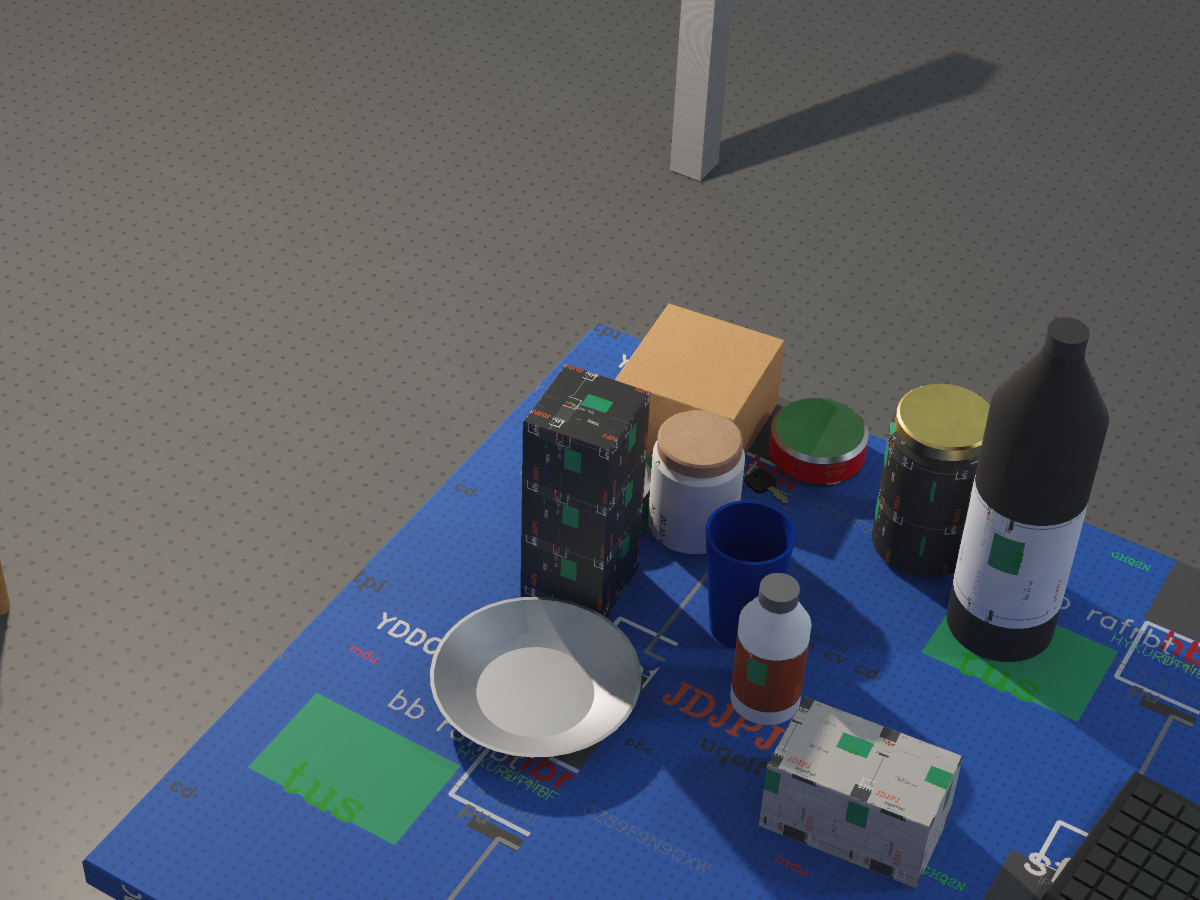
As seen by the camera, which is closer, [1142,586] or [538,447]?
[538,447]

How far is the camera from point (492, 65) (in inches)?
144.61

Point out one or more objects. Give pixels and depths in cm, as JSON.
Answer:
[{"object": "bottle", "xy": [1029, 500], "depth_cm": 164.5}, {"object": "can", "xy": [818, 442], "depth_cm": 189.8}]

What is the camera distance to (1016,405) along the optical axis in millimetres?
1616

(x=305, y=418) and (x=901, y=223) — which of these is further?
(x=901, y=223)

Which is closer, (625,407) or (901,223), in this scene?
(625,407)

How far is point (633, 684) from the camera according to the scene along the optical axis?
1.707 meters

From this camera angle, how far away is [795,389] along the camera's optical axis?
3.101m

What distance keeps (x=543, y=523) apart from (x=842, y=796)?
1.078 ft

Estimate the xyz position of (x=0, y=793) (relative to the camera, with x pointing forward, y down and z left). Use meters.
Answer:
(2.537, 0.397, 0.692)

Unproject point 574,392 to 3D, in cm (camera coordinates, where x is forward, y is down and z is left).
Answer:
(169.2, -4.4, 2.0)

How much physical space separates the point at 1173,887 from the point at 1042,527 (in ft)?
0.918

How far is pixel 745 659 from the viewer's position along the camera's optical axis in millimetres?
1674

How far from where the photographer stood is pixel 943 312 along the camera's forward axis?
3237 mm

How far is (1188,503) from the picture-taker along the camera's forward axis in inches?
116.47

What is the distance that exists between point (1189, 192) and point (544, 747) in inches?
84.71

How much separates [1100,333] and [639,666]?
66.44 inches

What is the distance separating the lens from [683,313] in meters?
1.956
